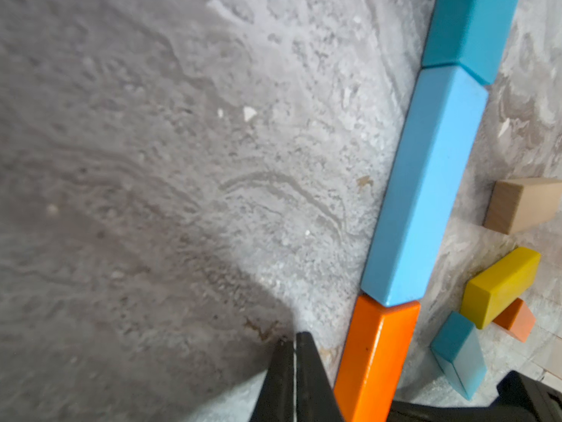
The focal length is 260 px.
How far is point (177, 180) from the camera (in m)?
0.061
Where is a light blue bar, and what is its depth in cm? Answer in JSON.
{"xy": [450, 97], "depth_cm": 8.8}
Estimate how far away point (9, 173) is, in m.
0.046
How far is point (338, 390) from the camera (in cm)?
11.6
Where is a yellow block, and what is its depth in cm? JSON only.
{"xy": [495, 287], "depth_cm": 17.0}
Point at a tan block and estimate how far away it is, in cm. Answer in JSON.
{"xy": [526, 199], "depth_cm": 15.5}
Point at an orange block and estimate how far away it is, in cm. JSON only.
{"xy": [381, 327], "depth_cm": 10.1}
